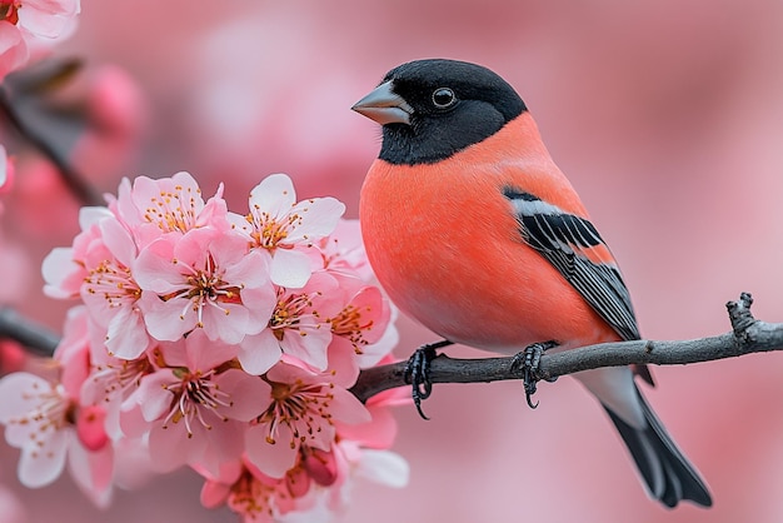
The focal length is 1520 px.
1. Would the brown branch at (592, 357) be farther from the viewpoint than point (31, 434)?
No.
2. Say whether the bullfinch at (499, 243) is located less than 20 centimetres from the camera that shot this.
No.
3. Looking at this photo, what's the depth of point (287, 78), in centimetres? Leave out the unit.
54.4
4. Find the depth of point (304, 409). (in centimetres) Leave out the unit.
37.9
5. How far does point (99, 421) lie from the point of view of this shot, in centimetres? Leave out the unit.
40.2
